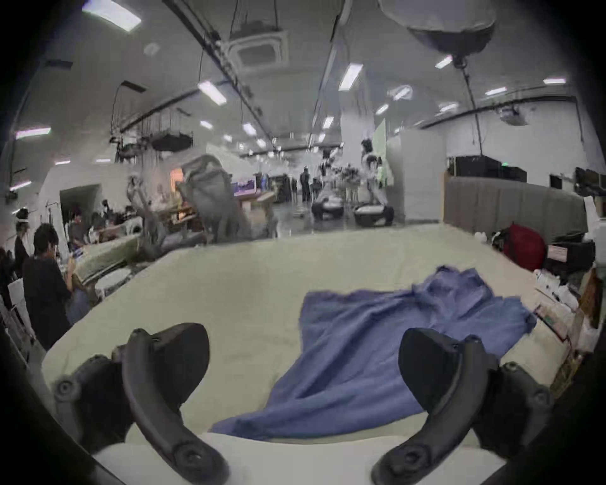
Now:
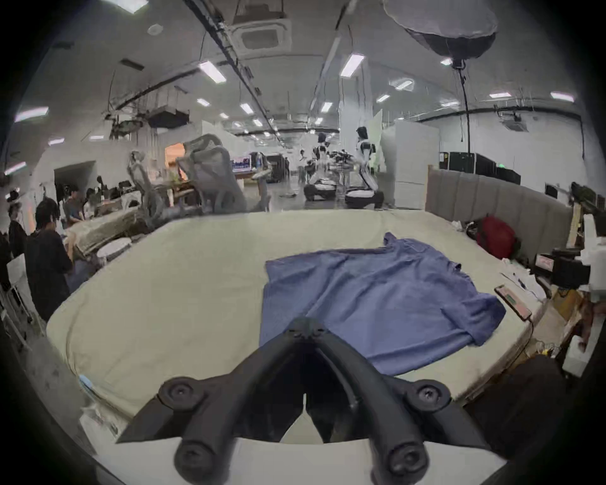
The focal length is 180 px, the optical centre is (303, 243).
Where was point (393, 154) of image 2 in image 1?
[400, 165]
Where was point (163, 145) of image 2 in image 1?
[169, 168]
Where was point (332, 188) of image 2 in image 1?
[340, 206]
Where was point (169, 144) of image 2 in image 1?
[172, 168]
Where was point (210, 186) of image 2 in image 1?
[212, 212]
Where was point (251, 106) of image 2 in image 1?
[254, 126]
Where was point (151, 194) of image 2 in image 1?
[153, 220]
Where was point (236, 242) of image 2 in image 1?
[240, 281]
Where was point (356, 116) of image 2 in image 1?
[358, 130]
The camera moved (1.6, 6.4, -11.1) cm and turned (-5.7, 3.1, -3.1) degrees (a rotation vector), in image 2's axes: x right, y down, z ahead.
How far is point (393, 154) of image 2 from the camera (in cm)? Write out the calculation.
In image 1: (400, 165)
Lens distortion: too large to triangulate
Depth by eye ≈ 290.6 cm
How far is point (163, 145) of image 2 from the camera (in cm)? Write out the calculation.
In image 1: (169, 168)
Lens distortion: too large to triangulate
Depth by eye ≈ 514.8 cm
